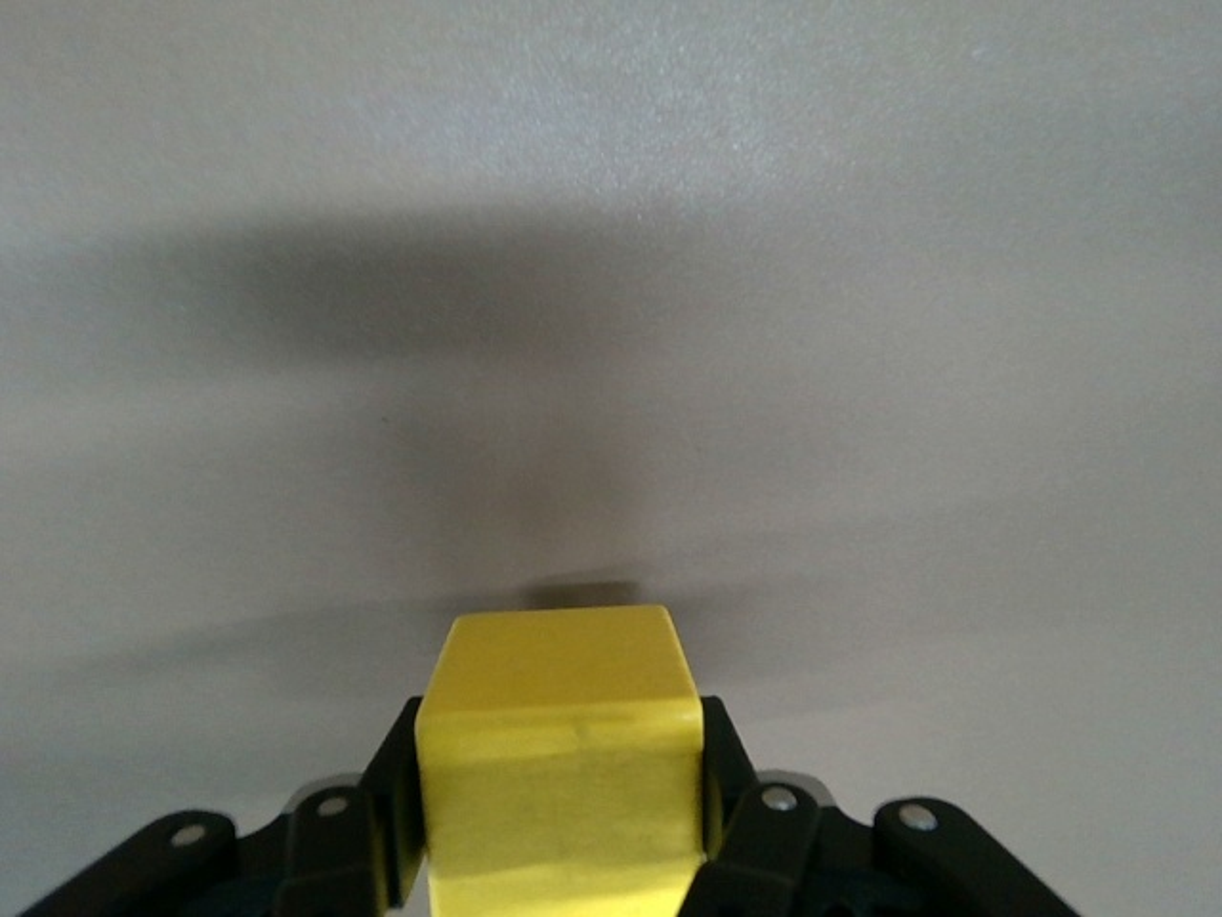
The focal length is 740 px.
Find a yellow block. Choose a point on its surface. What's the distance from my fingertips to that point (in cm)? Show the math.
Where the fingertips would meet: at (567, 730), depth ≈ 16.4 cm
Yellow block: at (558, 725), depth ≈ 12.8 cm
Forward = object depth - fingertip depth = 12.8 - 16.4 = -3.6 cm
Right of the fingertips ≈ 0.1 cm
Down from the fingertips ≈ -1.4 cm
Straight-line distance = √(forward² + right² + down²) = √((-3.6)² + 0.1² + (-1.4)²) = 3.9 cm
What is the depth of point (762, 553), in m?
0.185
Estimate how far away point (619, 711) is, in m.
0.130
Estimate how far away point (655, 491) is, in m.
0.178
